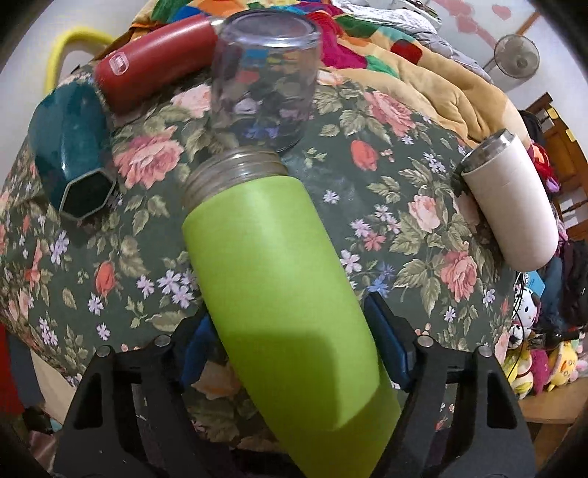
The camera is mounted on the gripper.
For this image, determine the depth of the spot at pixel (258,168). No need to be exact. around 9 centimetres
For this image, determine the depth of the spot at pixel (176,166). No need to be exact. around 13 centimetres
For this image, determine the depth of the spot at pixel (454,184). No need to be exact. around 18 centimetres
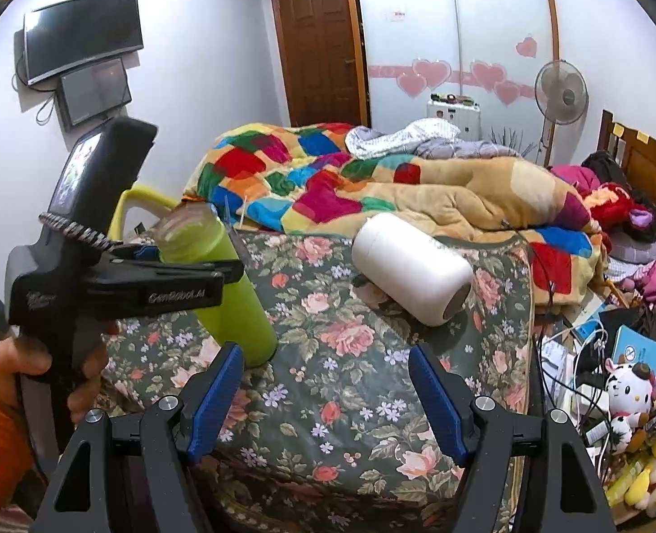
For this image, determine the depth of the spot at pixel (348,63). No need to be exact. around 211 centimetres
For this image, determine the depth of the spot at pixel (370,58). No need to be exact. around 161 centimetres
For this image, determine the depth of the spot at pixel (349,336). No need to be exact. around 31 centimetres
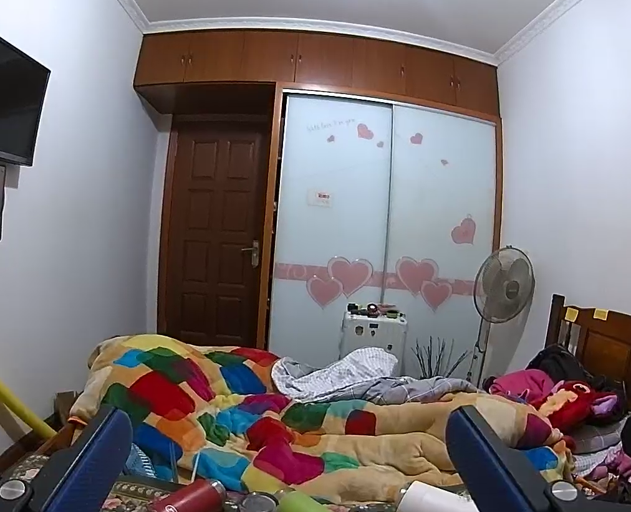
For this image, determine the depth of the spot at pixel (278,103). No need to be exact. around 233 centimetres
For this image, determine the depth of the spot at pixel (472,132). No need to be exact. around 241 centimetres
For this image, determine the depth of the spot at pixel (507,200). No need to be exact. around 233 centimetres
